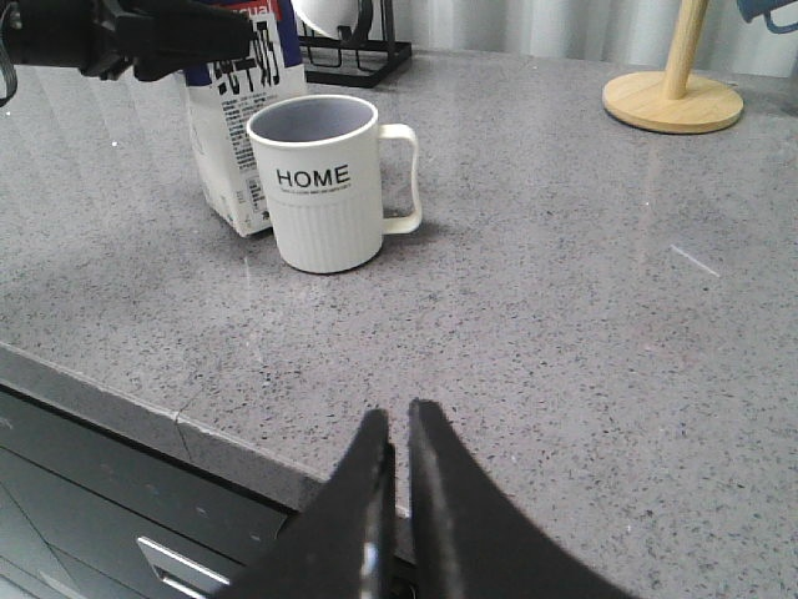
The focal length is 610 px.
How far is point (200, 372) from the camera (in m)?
0.340
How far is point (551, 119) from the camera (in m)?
0.585
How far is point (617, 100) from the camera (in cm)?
57.2
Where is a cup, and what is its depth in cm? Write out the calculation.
Location: (319, 224)
Edges: (321, 95), (365, 261)
Apparent span = √((365 - 321)² + (261 - 95)²) = 172 px
True span ≈ 11.1 cm
Depth = focal length · true span / apparent span = 610 · 11.1 / 172 = 39.4 cm
